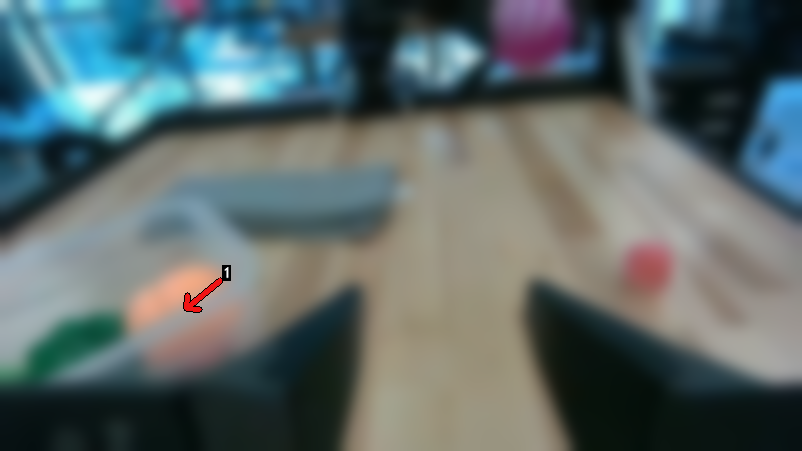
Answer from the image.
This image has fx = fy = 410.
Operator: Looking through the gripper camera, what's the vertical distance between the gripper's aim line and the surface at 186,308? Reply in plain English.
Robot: Offset is 1.4 in down.
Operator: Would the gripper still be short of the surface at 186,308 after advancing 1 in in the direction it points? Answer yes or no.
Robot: yes
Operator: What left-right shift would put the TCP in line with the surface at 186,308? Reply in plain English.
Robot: Should be 4.1 in left.
